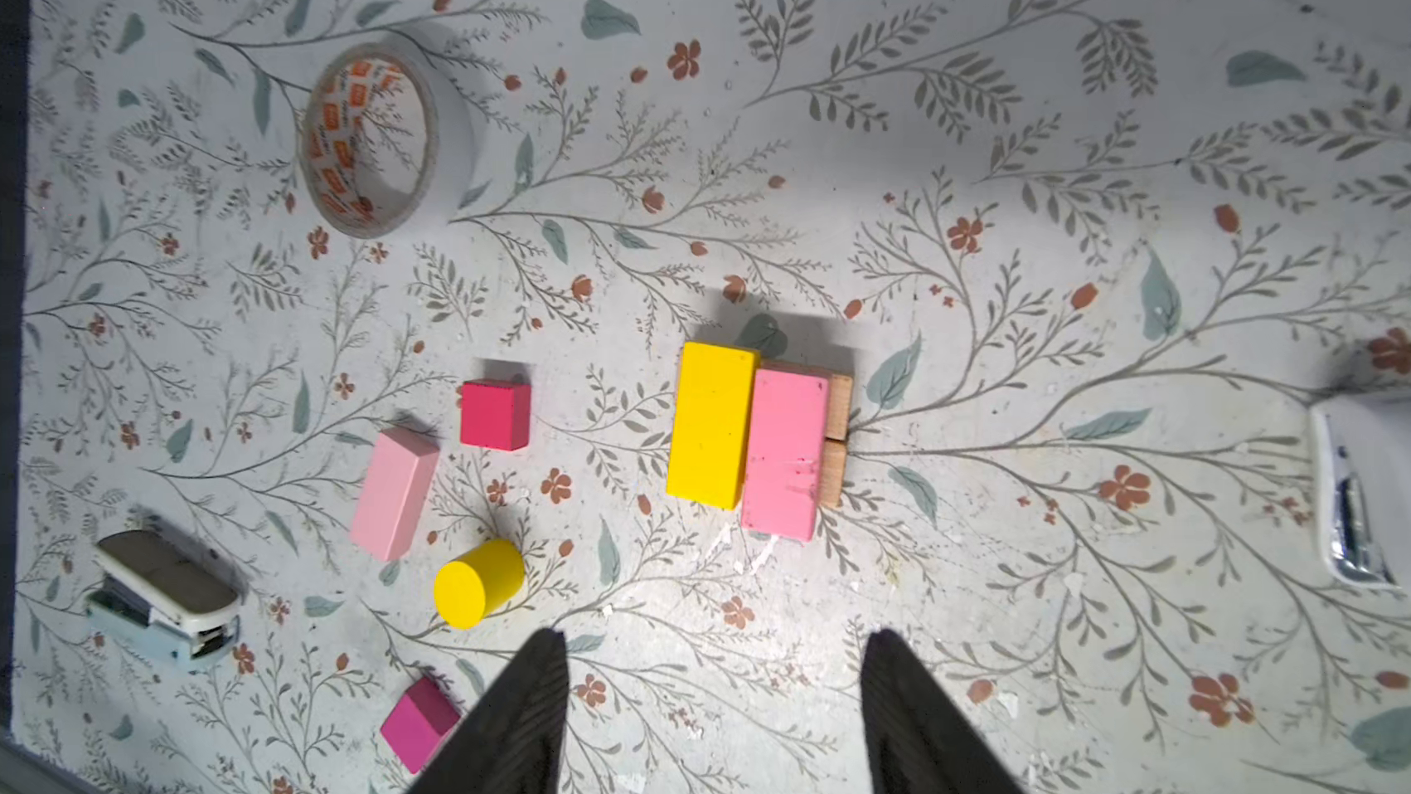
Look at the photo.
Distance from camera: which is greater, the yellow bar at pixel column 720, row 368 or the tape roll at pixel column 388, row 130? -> The tape roll.
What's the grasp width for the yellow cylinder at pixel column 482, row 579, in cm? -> Approx. 2.9cm.
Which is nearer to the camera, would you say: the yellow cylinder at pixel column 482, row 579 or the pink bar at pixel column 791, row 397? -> The pink bar.
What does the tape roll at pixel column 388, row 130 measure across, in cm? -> Approx. 9.5cm.
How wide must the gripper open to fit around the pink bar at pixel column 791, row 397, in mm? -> Approx. 28mm.
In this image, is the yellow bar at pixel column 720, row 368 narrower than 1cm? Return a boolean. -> False
